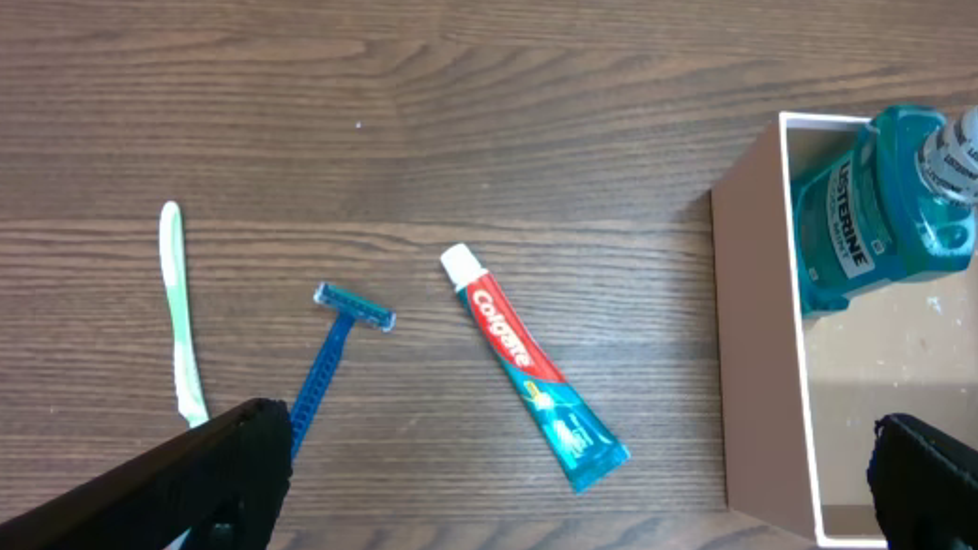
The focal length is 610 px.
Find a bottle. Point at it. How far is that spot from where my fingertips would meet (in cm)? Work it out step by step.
Where the fingertips would meet: at (572, 435), depth ≈ 9.5 cm
Bottle: at (886, 205), depth ≈ 25.1 cm
Forward = object depth - fingertip depth = 25.1 - 9.5 = 15.6 cm
Right of the fingertips ≈ 12.9 cm
Down from the fingertips ≈ -3.9 cm
Distance = sqrt(forward^2 + right^2 + down^2) = sqrt(15.6^2 + 12.9^2 + (-3.9)^2) = 20.6 cm
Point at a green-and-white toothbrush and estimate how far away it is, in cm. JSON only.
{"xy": [190, 402], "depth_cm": 30.4}
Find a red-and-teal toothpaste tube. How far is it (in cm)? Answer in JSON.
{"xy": [590, 453], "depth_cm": 31.6}
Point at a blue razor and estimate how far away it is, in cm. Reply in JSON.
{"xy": [357, 310], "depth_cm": 32.0}
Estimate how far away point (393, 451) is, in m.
0.314
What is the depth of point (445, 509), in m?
0.309
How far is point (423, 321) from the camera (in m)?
0.336
